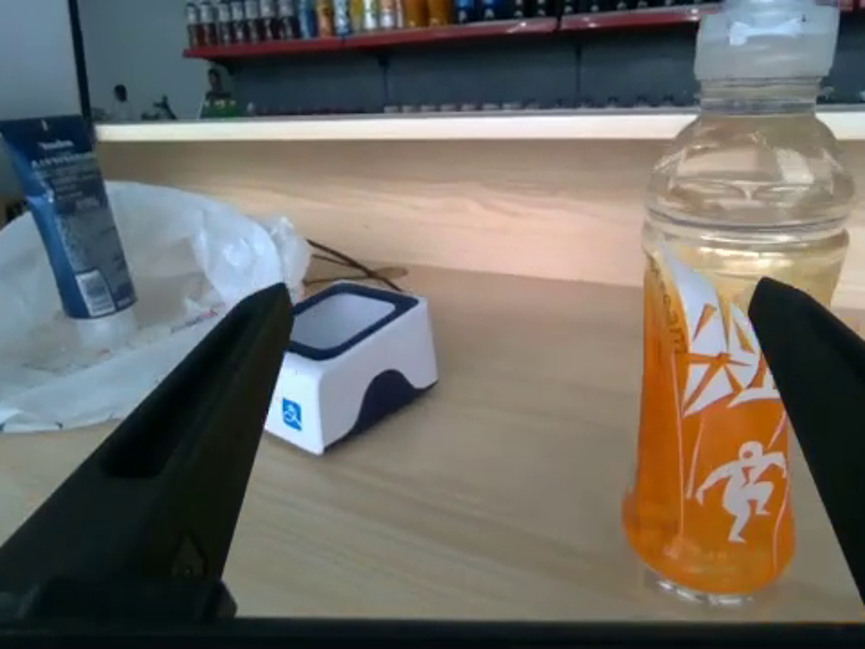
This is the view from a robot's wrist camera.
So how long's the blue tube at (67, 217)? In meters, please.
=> ~0.173 meters.
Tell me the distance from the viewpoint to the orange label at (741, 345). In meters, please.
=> ~0.195 meters.
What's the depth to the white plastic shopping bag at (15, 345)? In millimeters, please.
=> ~515 millimeters.
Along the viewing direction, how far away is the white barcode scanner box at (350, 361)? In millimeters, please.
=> ~358 millimeters.
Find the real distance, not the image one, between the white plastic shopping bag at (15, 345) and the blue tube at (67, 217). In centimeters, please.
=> ~12.4 centimeters.
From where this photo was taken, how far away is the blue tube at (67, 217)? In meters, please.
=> ~0.500 meters.
